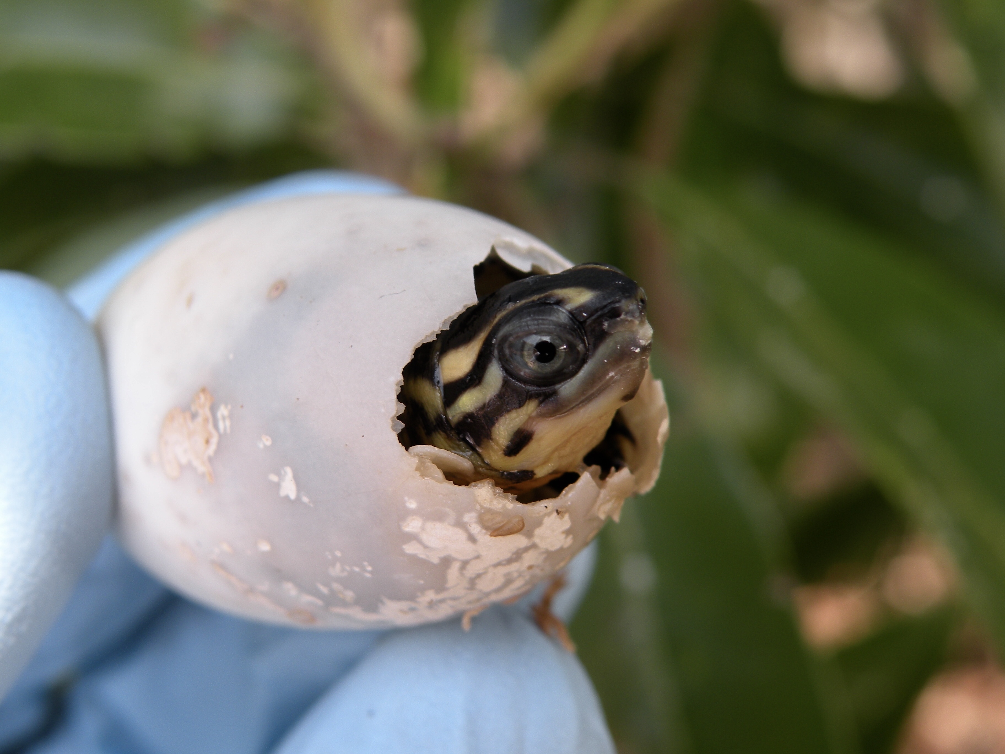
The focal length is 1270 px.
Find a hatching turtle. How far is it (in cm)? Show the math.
Location: (533, 377)
Edges: (406, 445), (643, 311)
Apparent size = √((643 - 406)² + (445 - 311)²) = 272 px
Actual size ≈ 1.9 cm
Distance = focal length × actual size / apparent size = 1270 × 1.9 / 272 = 8.9 cm
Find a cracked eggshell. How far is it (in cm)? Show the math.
Location: (319, 420)
Edges: (123, 283), (557, 569)
Apparent size = √((557 - 123)² + (569 - 283)²) = 520 px
Actual size ≈ 3.9 cm
Distance = focal length × actual size / apparent size = 1270 × 3.9 / 520 = 9.5 cm
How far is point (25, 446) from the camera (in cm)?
10.6
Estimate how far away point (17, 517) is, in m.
0.105
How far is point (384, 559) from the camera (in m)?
0.094
